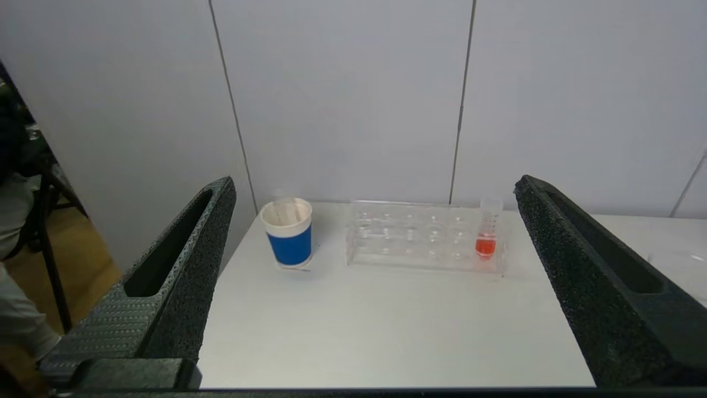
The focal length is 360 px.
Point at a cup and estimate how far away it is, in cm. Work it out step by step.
Position in the image: (285, 213)
Endpoints: (286, 199), (286, 267)
Size in the image = 267 - 199 = 68 px
Physical size ≈ 10.9 cm
Distance = focal length × physical size / size in the image = 360 × 10.9 / 68 = 57.7 cm
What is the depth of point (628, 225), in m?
0.632
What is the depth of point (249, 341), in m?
0.467
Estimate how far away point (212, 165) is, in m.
0.729
